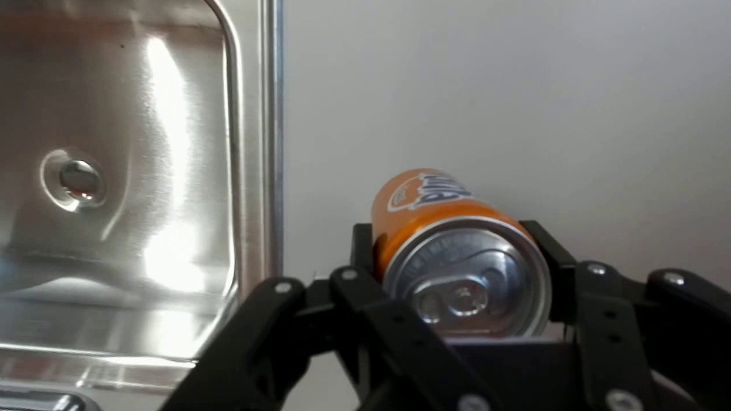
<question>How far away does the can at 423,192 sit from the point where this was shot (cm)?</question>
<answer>16.8 cm</answer>
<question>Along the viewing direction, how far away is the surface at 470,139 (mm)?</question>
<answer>295 mm</answer>
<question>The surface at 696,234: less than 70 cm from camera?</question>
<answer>Yep</answer>
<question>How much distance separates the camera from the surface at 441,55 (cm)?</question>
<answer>27.8 cm</answer>
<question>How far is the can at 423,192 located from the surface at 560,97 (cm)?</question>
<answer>17.2 cm</answer>
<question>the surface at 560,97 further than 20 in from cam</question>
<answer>Nope</answer>
